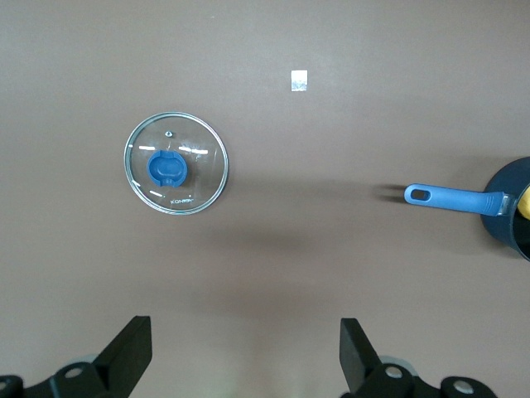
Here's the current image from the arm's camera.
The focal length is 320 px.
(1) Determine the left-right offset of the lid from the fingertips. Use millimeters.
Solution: 132 millimeters left
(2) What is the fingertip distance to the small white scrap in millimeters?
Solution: 427 millimeters
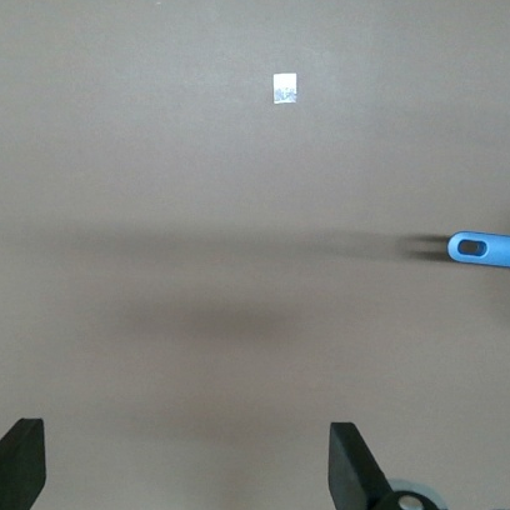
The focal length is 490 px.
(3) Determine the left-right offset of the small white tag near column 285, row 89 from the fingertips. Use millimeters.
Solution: 82 millimeters right
